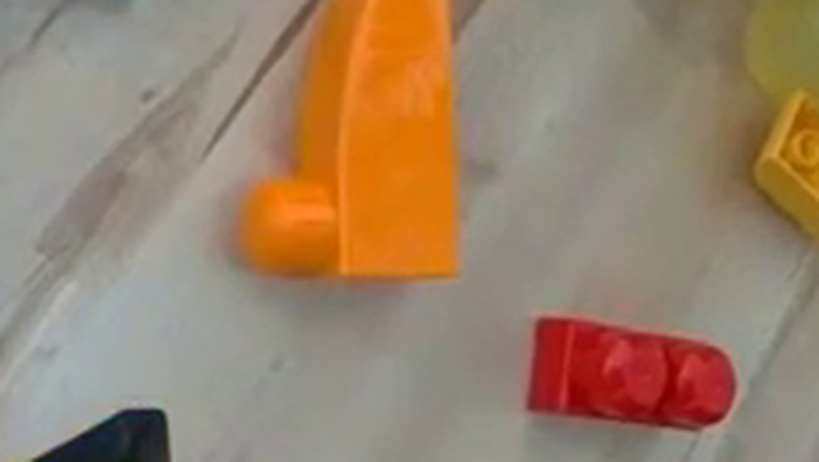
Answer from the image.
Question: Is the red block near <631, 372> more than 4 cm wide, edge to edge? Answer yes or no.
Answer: No

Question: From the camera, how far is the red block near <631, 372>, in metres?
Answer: 0.357 m

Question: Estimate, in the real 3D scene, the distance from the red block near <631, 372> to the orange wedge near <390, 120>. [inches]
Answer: 4.4 in

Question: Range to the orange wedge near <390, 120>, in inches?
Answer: 12.6 in

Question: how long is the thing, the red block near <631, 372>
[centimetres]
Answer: 6.7 cm

